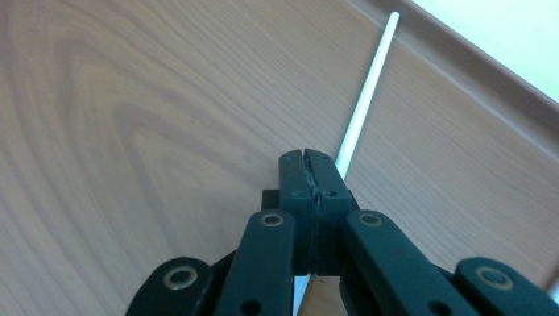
- Where in the image do you see a thin white chopstick, and how far from the camera (in cm)?
= x=368, y=79, 12.7 centimetres
